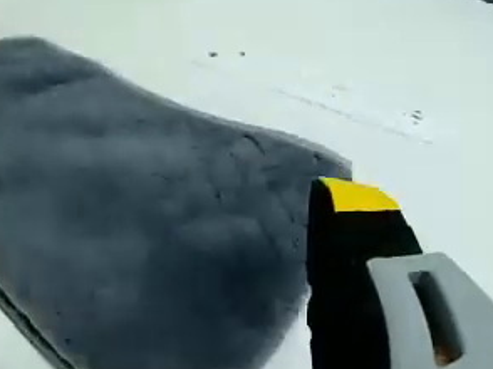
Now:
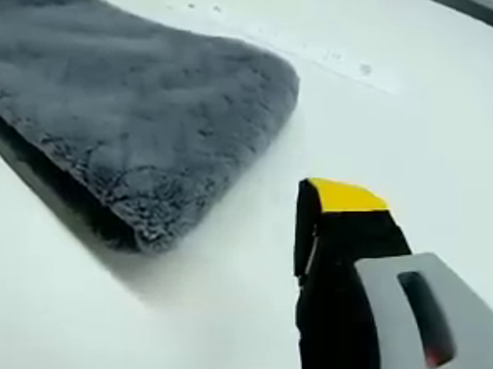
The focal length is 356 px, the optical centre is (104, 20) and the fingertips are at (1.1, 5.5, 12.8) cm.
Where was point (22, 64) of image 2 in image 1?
[13, 197]
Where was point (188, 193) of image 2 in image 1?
out of view
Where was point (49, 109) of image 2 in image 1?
[44, 278]
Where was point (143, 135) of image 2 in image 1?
[163, 306]
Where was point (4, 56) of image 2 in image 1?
out of view
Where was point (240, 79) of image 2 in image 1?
[286, 204]
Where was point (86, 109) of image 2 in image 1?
[92, 274]
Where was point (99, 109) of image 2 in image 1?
[108, 273]
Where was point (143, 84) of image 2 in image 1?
[162, 220]
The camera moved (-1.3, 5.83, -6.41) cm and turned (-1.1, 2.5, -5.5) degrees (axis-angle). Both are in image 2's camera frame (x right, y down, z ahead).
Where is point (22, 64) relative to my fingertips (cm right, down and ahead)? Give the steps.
In image 1: (13, 197)
Lens distortion: too large to triangulate
Depth by eye ≈ 24.0 cm
Right of the camera ≈ -5.7 cm
Down from the camera ≈ 3.1 cm
From the fingertips = (right, down, depth) - fingertips = (-5.7, 3.1, 24.0) - (1.1, 5.5, 12.8) = (-6.8, -2.4, 11.2) cm
If I closed now, would that point be between the fingertips? no
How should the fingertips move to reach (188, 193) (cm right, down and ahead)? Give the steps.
In image 1: out of view, so can't triangulate
Depth by eye ≈ 13.6 cm
Right of the camera ≈ 3.6 cm
Down from the camera ≈ 7.4 cm
From the fingertips = (right, down, depth) - fingertips = (3.6, 7.4, 13.6) - (1.1, 5.5, 12.8) = (2.5, 1.9, 0.8) cm
If I closed now, would that point be between the fingertips? no
